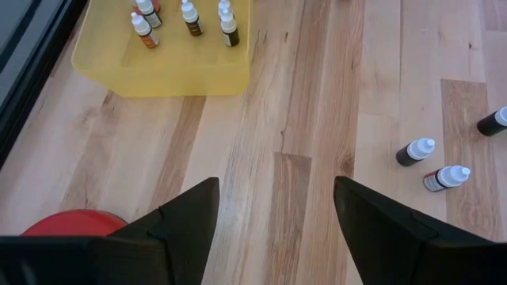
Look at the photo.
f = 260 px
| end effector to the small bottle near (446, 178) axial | 10.1 centimeters |
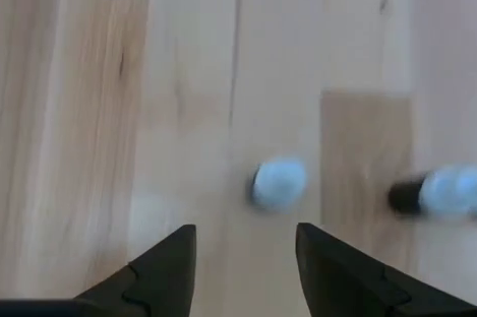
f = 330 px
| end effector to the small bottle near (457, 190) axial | 1.5 centimeters |
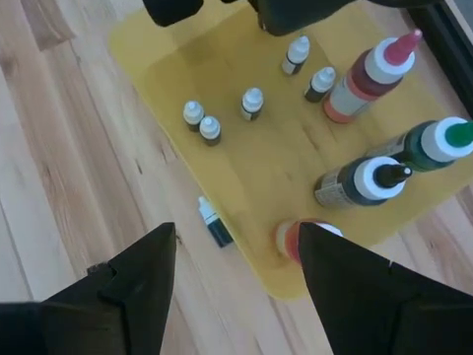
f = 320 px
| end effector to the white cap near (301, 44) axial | 20.2 centimeters |
